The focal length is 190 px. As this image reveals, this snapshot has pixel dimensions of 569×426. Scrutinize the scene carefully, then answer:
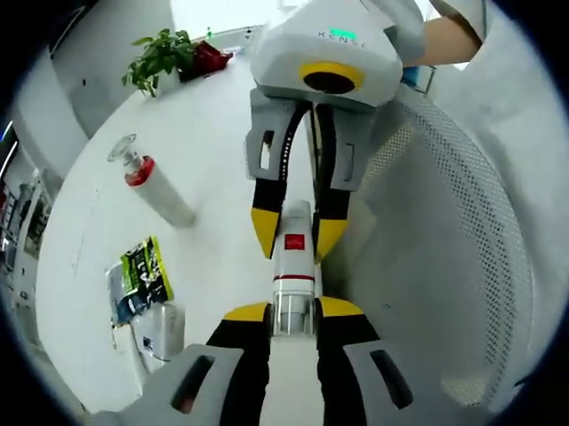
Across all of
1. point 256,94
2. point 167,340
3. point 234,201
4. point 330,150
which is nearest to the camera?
point 256,94

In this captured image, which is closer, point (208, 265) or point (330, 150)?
point (330, 150)

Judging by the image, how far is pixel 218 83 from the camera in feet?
1.891

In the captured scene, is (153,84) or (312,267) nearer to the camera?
(312,267)

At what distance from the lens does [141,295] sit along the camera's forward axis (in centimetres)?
20.9

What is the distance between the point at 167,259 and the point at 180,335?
12.0cm

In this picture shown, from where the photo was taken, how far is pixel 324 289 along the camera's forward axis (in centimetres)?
23.6

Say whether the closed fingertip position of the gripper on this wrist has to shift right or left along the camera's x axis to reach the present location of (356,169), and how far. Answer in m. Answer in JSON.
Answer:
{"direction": "right", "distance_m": 0.052}

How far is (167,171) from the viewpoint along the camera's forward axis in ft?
1.112

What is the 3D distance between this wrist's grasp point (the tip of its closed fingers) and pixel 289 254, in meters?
0.023

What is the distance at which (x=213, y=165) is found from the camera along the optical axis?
0.337m

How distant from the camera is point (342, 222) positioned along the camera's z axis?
0.458 feet

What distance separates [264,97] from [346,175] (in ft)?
0.259

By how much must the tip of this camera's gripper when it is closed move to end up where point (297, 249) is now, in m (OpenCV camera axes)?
(0.009, -0.023, 0.012)

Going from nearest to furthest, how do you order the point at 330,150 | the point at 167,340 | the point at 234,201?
the point at 330,150 < the point at 167,340 < the point at 234,201

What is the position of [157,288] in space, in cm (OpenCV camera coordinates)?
(-19.8, 11.5, 21.8)

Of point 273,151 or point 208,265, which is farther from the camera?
point 208,265

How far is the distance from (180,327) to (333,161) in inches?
10.63

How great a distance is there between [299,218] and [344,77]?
11.5 centimetres

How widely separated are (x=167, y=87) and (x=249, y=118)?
62.6 centimetres

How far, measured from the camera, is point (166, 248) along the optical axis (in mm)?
255

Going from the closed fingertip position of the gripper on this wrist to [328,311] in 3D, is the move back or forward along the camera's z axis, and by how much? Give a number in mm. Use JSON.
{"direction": "back", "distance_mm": 42}

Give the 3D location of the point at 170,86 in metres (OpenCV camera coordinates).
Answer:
(-0.561, -0.600, 0.610)

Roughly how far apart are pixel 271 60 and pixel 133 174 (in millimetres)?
195

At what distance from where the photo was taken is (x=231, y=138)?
378 millimetres

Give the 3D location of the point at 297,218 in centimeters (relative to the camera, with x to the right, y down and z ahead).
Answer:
(0.7, 0.5, 15.7)

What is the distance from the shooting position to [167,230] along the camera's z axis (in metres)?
0.270
